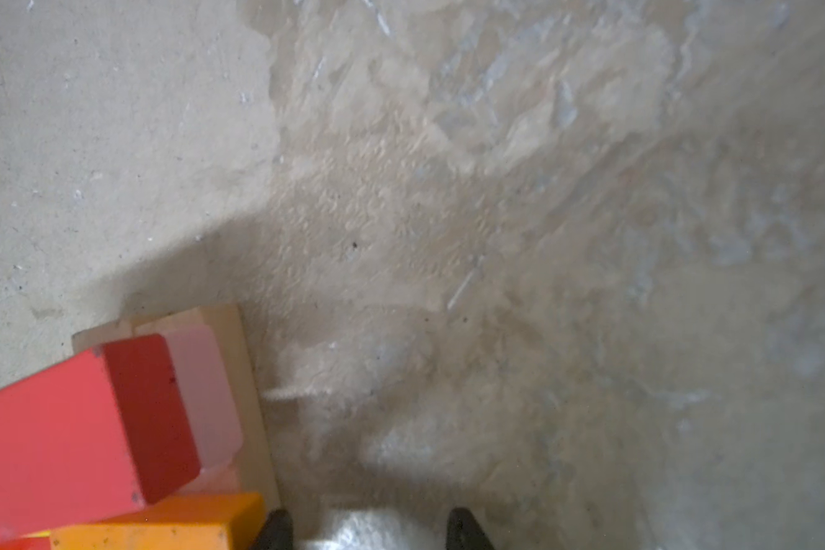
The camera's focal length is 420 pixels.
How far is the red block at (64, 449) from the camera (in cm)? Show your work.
Real span ≈ 2.8 cm
Edges: (44, 370), (84, 522)
Apparent span = √((84 - 44)² + (522 - 370)²) = 157 px
Depth = focal length × real span / apparent span = 420 × 2.8 / 157 = 7.5 cm
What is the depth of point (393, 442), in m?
0.10
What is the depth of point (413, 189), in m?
0.10
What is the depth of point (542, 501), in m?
0.09
